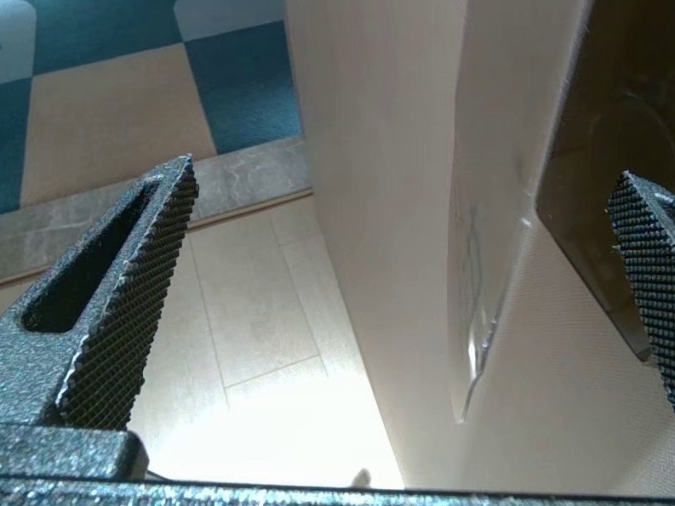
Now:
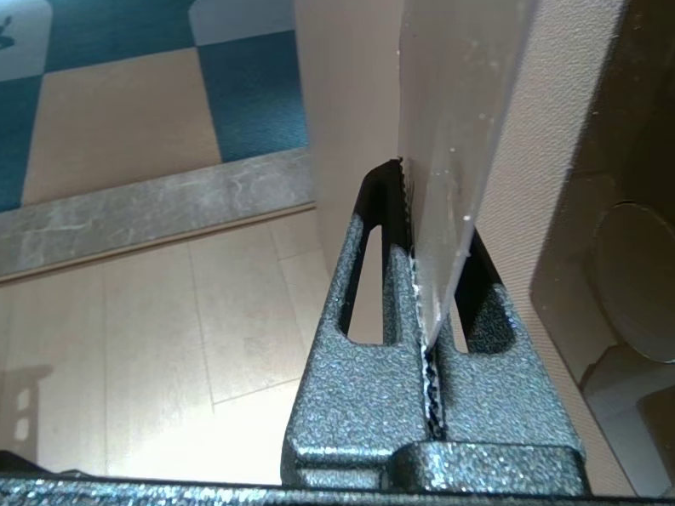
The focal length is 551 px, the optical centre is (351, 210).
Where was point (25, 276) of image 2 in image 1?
[30, 276]
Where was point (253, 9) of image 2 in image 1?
[238, 2]
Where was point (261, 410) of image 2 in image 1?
[274, 392]
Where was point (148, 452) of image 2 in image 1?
[168, 439]
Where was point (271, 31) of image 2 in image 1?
[259, 23]
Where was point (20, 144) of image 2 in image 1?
[14, 146]
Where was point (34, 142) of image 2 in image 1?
[28, 144]
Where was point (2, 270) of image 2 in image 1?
[7, 271]
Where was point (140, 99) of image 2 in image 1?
[132, 97]
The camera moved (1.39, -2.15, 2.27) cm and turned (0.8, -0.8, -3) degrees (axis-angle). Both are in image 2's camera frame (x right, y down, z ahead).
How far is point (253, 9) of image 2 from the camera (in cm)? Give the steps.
Match in image 1: (238, 2)
Lens distortion: small
With the camera's turn undone = (238, 2) rotated by (-0.8, 0.8, 3) degrees = (257, 6)
Disparity in x = 257 - 253 = 4 px, too small to triangulate
Depth ≈ 213.5 cm
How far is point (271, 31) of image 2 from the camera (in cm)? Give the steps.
Match in image 1: (259, 23)
Lens distortion: small
With the camera's turn undone = (259, 23) rotated by (-0.8, 0.8, 3) degrees = (277, 28)
Disparity in x = 277 - 271 = 6 px, too small to triangulate
Depth ≈ 202.5 cm
